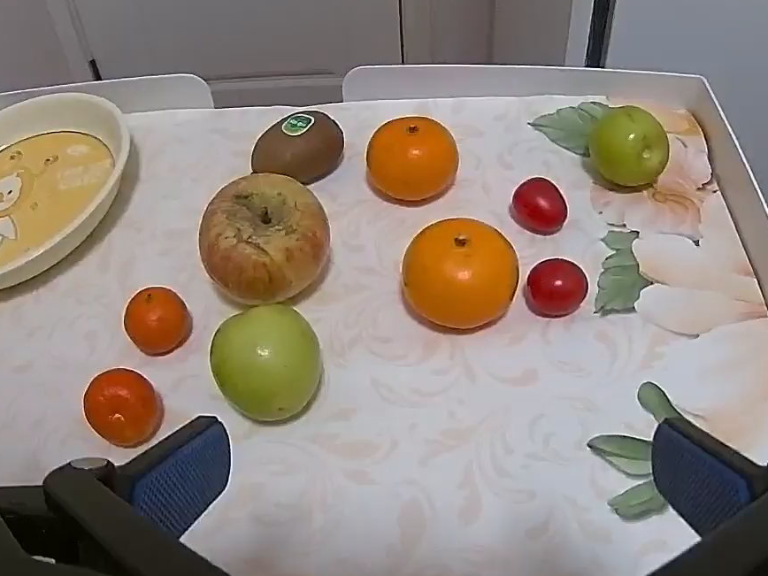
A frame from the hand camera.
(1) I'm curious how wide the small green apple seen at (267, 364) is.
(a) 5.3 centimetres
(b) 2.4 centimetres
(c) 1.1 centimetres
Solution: a
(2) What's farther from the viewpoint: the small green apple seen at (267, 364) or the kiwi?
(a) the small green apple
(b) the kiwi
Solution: b
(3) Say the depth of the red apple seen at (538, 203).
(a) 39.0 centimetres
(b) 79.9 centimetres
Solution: a
